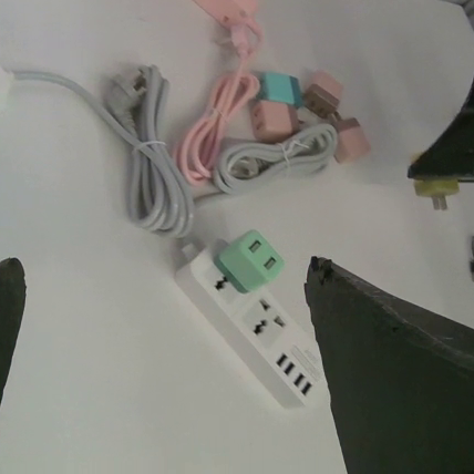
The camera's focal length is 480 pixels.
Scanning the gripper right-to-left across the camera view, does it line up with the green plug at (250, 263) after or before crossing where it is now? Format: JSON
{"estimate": "before"}
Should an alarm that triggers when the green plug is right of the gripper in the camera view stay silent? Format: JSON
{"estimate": "no"}
